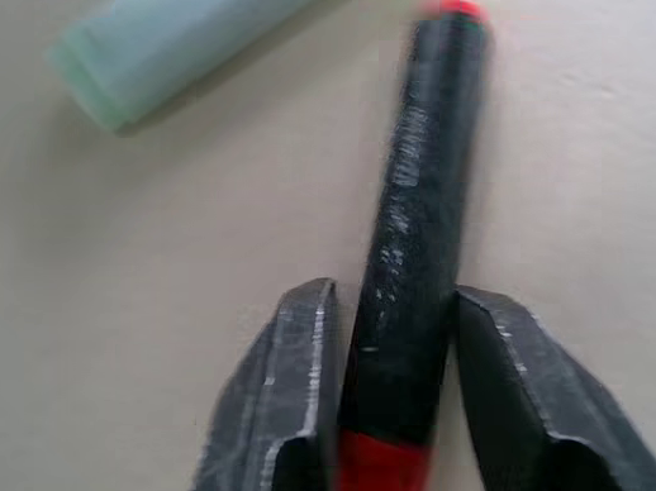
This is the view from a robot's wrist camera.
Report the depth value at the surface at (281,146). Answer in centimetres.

About 11 centimeters.

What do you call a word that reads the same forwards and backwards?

It is called a palindrome.

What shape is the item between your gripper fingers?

Long and cylindrical

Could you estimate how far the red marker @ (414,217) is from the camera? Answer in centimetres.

It's about 9 centimeters away.

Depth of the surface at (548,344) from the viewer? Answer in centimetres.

The depth is 7 centimeters.

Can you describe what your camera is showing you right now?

Two dark gripper fingers reach in from the bottom of the view, on either side of a slim black object with red at both ends. A pale greenish object lies toward the upper left on a plain, light surface. The picture is somewhat blurry.

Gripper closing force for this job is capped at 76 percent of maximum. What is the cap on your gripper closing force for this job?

The cap is 76 percent of maximum.

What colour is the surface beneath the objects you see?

The surface is a light beige-grey.

